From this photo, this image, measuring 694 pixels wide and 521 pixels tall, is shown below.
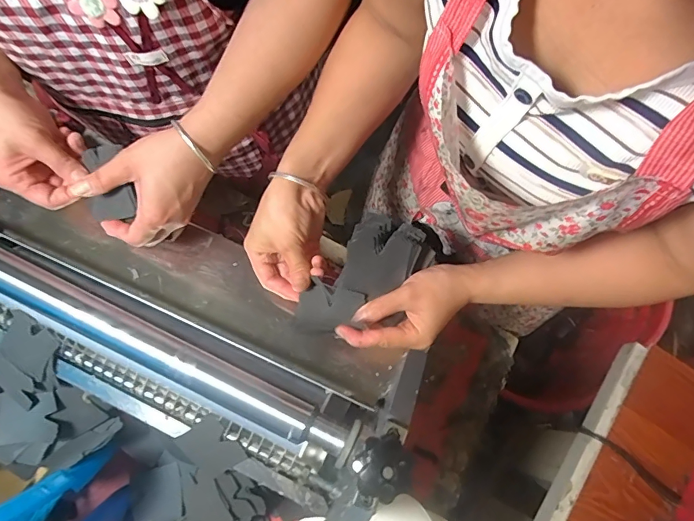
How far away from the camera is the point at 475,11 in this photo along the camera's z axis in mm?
271

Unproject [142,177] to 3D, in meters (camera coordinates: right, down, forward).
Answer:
(-0.186, -0.075, 0.414)

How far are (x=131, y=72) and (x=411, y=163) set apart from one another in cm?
32.1

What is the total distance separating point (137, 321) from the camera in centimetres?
44.2

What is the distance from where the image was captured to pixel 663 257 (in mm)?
377

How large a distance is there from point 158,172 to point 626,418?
0.69 m

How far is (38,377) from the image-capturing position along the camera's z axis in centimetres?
51.2

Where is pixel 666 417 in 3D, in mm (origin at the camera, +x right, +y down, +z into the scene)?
(477, 234, 643)

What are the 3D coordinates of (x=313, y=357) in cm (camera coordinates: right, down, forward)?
(-3.6, 10.4, 47.3)

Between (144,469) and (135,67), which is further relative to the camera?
(144,469)

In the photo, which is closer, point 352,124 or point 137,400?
point 352,124

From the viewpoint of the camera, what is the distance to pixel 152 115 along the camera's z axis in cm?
52.9

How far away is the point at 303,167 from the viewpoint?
0.43 m

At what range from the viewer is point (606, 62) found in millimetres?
252

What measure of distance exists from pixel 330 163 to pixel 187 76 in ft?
0.61

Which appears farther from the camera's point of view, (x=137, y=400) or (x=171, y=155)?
(x=137, y=400)

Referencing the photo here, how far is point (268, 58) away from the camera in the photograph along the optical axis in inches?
16.39

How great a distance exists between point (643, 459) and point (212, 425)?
0.60 meters

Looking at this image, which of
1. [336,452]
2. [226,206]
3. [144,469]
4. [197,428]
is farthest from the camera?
[226,206]

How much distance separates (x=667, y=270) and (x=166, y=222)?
0.46 m

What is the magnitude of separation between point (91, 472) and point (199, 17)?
19.80 inches

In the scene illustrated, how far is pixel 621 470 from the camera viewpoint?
612 millimetres

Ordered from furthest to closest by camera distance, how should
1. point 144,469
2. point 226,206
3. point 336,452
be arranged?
1. point 226,206
2. point 144,469
3. point 336,452
